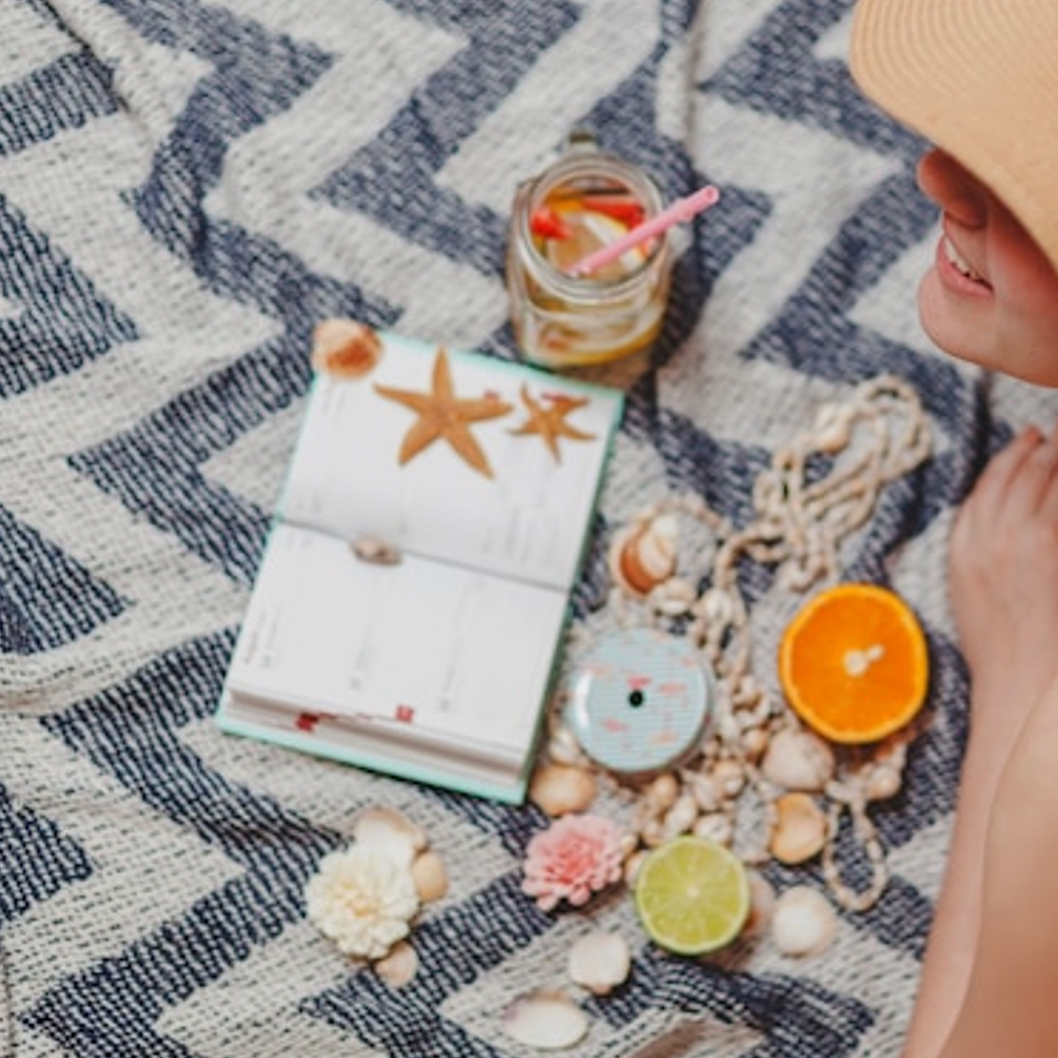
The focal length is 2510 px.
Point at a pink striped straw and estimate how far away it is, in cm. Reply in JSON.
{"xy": [645, 232], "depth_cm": 107.7}
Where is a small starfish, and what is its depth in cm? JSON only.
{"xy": [446, 417], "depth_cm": 114.0}
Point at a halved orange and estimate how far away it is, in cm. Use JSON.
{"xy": [854, 663], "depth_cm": 113.8}
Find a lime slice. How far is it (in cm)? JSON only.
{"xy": [691, 896], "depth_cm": 111.1}
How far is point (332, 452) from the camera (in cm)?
114.0
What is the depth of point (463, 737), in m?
1.12
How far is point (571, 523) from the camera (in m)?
1.15
